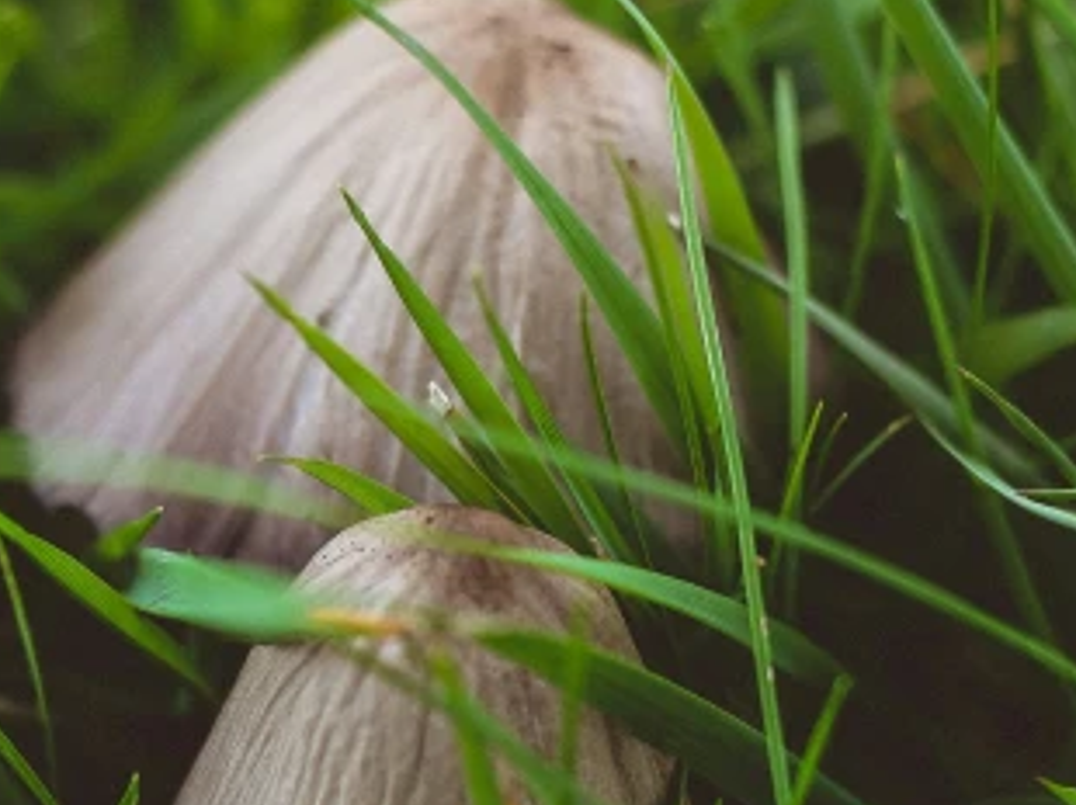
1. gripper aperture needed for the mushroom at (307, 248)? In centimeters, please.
Roughly 5.0 centimeters.
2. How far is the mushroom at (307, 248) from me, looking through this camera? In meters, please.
Estimated at 0.212 meters.
